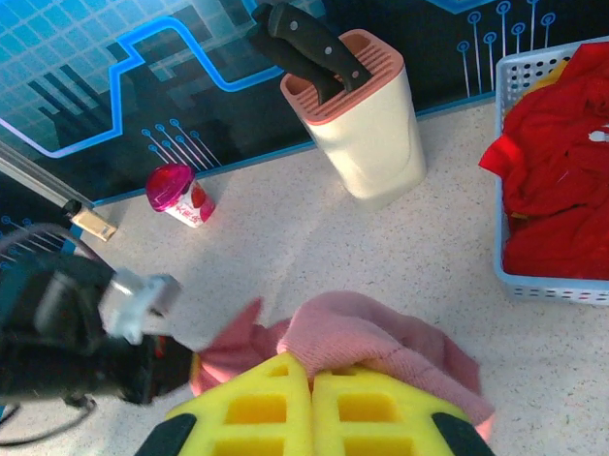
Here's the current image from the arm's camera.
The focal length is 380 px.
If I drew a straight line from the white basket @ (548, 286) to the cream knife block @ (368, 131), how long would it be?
250 millimeters.
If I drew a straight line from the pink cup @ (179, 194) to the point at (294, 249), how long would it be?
219 millimeters.
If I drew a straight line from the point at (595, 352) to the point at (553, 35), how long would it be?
433 millimeters.
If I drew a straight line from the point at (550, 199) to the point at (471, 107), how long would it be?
259 millimeters.
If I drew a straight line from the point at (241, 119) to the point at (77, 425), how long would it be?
589 millimeters.
